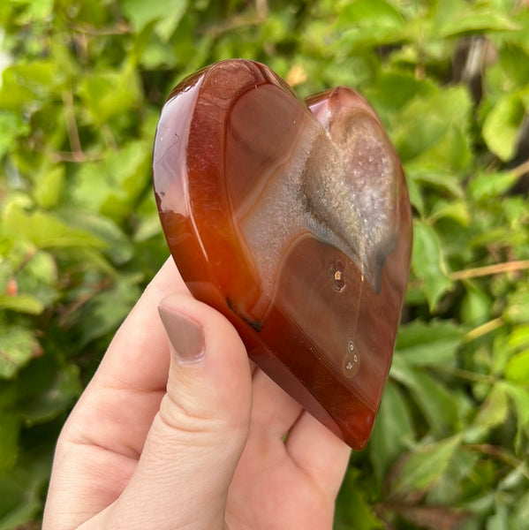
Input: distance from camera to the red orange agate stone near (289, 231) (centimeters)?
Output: 19.8 cm
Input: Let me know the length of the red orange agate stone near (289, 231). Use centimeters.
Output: 9.0 cm
